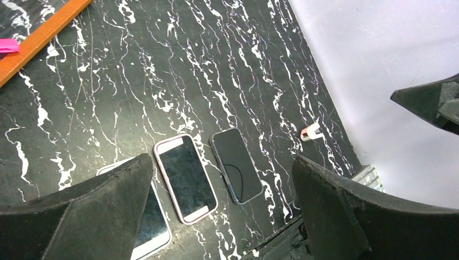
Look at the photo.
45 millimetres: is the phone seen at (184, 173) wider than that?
yes
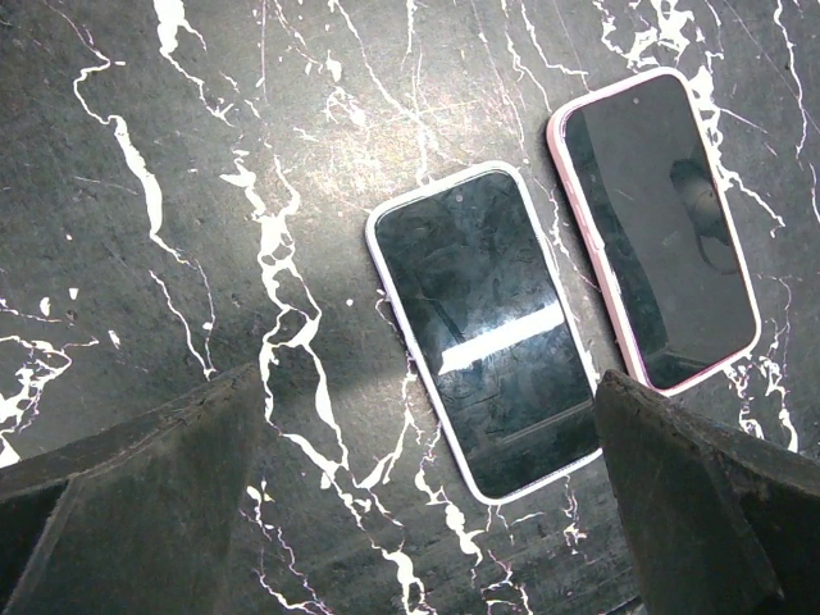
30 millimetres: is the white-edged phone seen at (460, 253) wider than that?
yes
